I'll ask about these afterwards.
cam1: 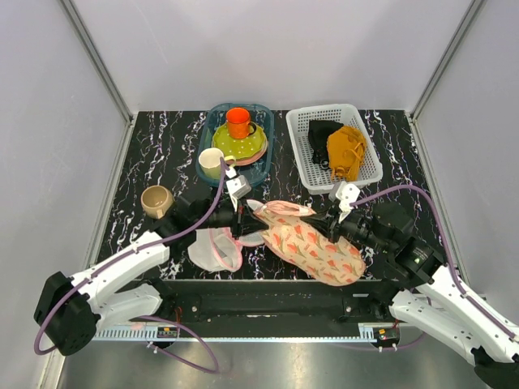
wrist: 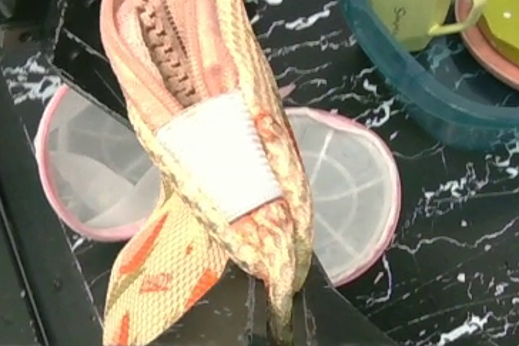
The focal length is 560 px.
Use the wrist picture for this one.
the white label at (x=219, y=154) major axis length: 1 inch
